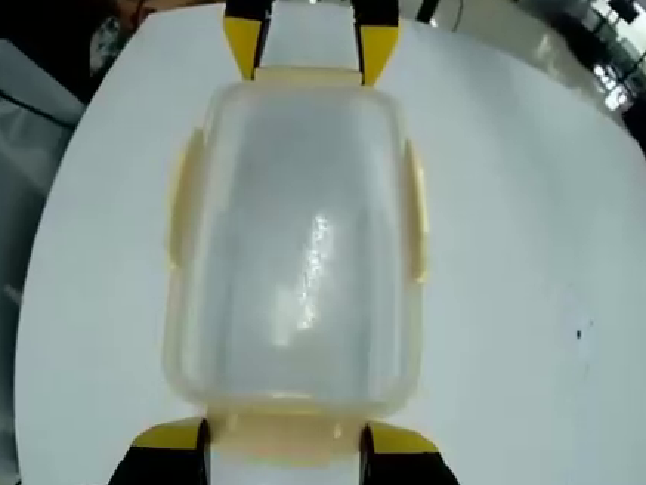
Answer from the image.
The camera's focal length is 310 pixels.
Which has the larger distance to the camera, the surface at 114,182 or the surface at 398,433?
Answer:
the surface at 114,182
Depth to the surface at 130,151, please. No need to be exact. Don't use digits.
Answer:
two hundred sixty-one millimetres
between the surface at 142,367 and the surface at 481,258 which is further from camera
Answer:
the surface at 481,258
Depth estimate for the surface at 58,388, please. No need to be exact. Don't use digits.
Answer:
one hundred seventy-two millimetres
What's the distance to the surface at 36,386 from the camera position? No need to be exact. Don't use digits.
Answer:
one hundred sixty-seven millimetres
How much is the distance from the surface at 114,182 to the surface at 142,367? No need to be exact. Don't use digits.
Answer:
one hundred seventy-five millimetres
